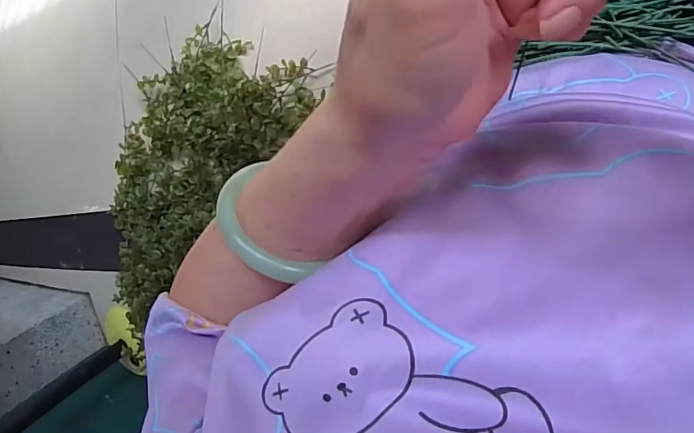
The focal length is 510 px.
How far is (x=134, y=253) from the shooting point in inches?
34.78

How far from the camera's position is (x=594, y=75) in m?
0.24

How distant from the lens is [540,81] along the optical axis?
247mm

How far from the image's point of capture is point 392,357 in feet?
0.56

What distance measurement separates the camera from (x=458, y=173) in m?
0.22

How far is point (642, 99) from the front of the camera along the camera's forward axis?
0.23m

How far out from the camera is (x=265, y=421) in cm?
18.2
